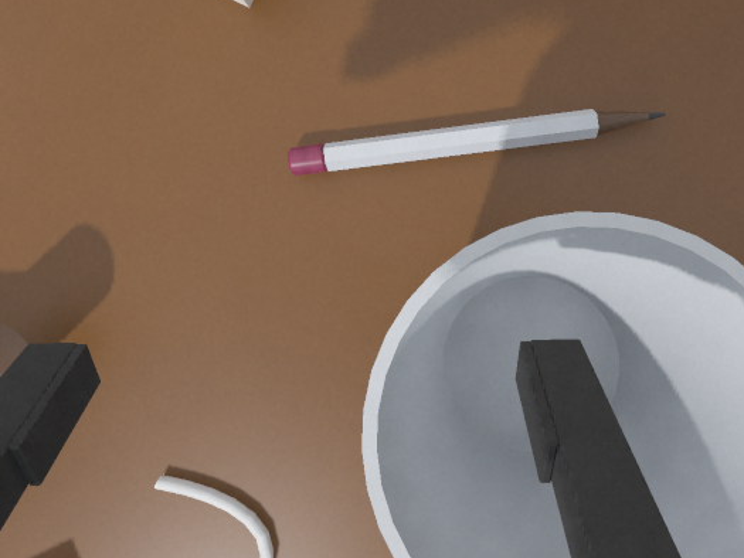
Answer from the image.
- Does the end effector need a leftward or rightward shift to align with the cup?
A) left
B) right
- B
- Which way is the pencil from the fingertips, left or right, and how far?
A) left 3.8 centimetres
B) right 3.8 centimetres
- B
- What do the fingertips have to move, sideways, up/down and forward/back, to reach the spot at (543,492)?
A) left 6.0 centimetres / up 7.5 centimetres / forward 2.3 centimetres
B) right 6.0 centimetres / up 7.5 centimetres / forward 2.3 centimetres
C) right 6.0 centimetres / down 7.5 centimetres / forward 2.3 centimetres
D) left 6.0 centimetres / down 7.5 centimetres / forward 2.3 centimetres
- C
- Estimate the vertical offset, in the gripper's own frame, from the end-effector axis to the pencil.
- Up 0.3 centimetres.
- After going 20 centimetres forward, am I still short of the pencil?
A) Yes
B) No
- B
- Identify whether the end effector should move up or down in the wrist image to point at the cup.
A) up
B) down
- B
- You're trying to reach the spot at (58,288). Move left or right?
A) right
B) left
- B
